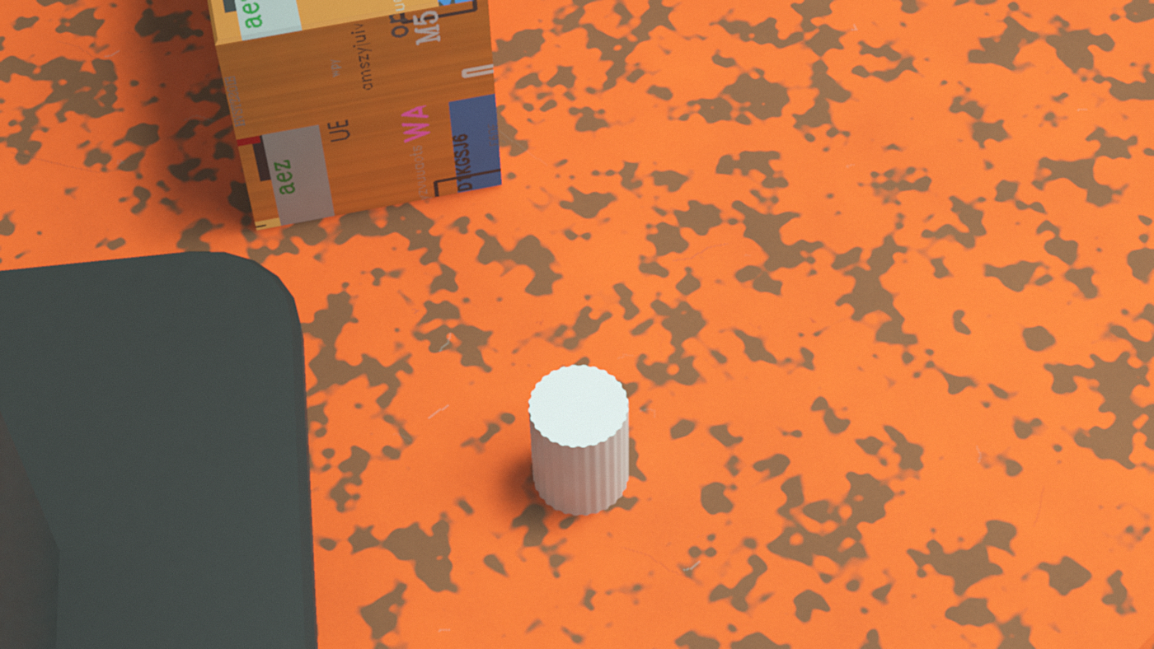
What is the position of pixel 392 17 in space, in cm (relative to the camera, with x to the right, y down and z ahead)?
(-4.2, -7.0, 48.2)

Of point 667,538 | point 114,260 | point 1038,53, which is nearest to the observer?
point 667,538

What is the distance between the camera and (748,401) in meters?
0.496

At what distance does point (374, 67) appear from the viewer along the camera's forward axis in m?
0.493

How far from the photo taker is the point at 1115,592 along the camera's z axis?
1.521 ft

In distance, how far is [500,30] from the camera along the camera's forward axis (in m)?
0.570

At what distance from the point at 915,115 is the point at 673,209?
7.0 cm

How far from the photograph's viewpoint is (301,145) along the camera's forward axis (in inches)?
20.01

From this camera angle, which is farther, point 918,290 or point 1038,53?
point 1038,53

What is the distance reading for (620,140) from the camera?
0.545 metres

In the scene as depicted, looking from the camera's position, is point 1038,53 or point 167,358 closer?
point 167,358

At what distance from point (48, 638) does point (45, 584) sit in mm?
11

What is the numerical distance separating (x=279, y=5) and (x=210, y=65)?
0.286 feet

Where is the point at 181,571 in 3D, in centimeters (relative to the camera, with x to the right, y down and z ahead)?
(-8.6, 5.4, 46.0)

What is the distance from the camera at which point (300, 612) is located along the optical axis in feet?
1.488

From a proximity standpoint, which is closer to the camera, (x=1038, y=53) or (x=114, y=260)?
(x=114, y=260)

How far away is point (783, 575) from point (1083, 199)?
0.439ft

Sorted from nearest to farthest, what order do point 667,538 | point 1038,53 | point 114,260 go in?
point 667,538 → point 114,260 → point 1038,53

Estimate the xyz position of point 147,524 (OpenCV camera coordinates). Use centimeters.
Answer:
(-9.4, 4.4, 46.7)

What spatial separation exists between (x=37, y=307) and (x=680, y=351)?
153 millimetres

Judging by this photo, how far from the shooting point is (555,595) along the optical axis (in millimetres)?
466

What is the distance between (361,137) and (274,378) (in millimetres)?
64

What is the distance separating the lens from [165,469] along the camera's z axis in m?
0.476
